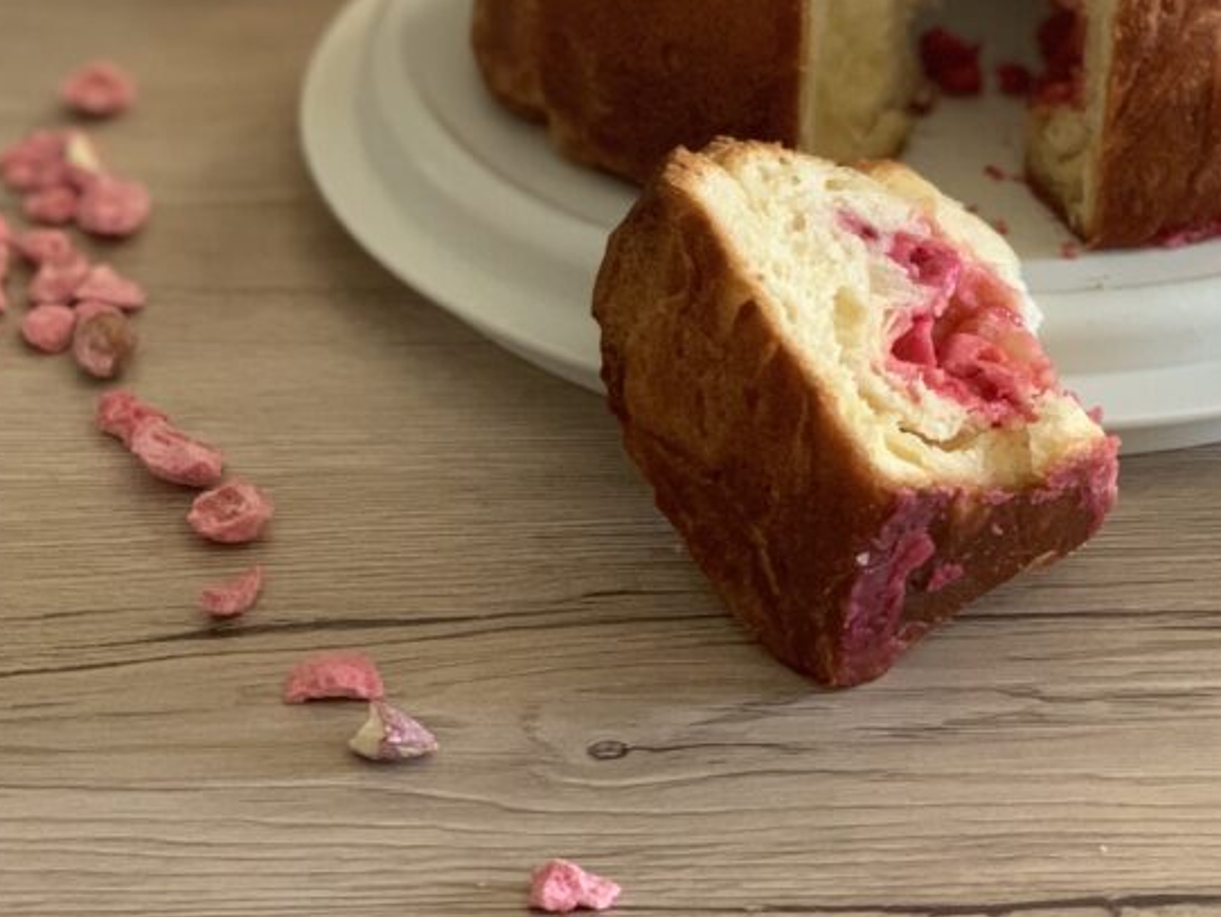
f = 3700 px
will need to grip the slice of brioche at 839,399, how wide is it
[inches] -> about 2.9 in
